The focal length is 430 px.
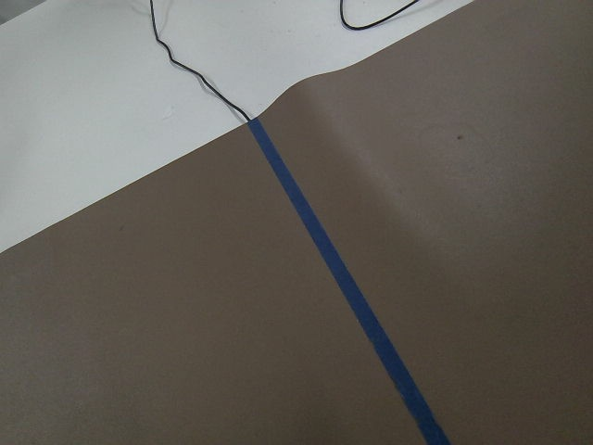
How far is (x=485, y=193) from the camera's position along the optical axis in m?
0.276

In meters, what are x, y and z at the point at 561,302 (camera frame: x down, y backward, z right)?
(0.042, -0.232, 0.143)

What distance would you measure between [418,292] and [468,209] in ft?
0.213

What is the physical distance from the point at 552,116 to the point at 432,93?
84 millimetres

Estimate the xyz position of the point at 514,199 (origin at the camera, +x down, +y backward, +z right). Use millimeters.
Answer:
(-16, -269, 136)

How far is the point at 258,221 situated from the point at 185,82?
358 mm

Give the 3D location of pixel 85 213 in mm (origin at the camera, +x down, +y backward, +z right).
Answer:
(-10, -361, -177)

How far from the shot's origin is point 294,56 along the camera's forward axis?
0.556m

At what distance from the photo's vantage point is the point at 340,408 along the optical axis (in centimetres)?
23.4

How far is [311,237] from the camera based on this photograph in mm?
292

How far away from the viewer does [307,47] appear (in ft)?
1.829

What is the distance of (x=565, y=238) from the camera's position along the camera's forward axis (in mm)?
249

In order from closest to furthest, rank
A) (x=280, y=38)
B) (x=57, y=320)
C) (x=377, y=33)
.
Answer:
(x=57, y=320)
(x=377, y=33)
(x=280, y=38)

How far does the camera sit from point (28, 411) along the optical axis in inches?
11.12

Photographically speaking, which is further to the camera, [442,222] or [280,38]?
[280,38]

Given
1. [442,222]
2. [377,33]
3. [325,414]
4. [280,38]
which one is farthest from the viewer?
[280,38]

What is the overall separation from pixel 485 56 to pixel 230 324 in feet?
0.912

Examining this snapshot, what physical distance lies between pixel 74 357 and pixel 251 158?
191 millimetres

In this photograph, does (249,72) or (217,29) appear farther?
(217,29)

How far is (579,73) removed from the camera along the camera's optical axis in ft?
0.997

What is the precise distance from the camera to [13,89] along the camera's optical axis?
695mm

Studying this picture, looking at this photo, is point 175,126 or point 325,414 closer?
point 325,414

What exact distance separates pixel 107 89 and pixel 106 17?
0.199 m
